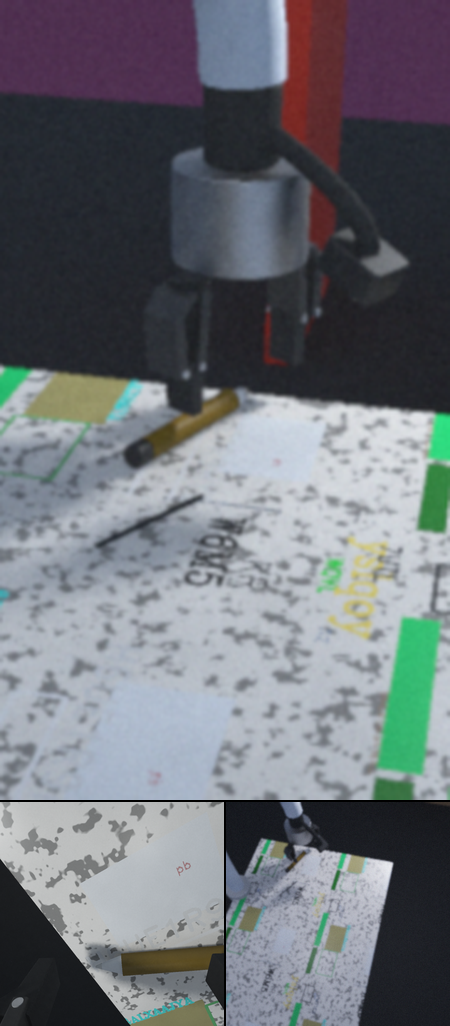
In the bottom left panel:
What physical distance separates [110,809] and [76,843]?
0.086 feet

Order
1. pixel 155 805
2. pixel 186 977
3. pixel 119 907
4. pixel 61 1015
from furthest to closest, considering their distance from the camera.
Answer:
pixel 61 1015 → pixel 186 977 → pixel 119 907 → pixel 155 805

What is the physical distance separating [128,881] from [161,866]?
0.022m

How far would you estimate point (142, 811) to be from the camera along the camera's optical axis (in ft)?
0.307

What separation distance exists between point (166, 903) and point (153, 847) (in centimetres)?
3.7

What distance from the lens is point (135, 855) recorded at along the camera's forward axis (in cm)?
10.3

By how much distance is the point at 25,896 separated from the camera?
96.9 cm

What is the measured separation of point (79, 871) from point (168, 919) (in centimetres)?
6.7

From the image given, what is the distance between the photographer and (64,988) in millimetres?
1252

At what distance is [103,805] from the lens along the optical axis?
0.093m

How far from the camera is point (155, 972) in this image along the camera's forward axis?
0.392ft

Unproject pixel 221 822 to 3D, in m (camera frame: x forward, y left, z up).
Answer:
(0.095, -0.060, 0.050)

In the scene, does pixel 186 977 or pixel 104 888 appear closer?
pixel 104 888

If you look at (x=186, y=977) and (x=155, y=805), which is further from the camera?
(x=186, y=977)

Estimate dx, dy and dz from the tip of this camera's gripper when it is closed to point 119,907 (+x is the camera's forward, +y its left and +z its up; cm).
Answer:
(0.9, 0.8, 3.9)

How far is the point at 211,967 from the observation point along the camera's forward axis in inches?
4.05

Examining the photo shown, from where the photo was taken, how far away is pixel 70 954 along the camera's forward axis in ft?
3.700

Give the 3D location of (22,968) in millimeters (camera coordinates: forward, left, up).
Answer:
(1182, 606, -372)

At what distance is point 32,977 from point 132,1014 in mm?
111

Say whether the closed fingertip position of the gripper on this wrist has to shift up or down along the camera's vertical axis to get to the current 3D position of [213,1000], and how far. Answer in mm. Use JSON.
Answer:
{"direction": "down", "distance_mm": 41}

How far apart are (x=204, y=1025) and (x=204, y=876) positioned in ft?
0.475

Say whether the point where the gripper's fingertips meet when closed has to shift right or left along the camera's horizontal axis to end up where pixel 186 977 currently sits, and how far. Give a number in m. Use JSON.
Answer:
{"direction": "right", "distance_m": 0.048}

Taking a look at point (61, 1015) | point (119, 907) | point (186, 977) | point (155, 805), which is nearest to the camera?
point (155, 805)

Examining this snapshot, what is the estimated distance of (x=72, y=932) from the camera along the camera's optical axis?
125 mm

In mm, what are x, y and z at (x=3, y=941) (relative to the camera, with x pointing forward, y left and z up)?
(1094, 685, -175)

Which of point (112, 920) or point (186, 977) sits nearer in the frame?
point (112, 920)

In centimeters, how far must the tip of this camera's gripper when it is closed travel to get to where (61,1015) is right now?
153.6
